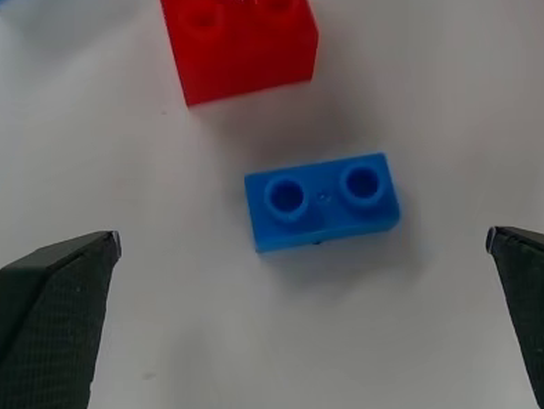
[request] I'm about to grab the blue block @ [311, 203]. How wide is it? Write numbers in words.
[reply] Two centimetres
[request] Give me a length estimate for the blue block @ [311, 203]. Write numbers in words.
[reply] Three centimetres
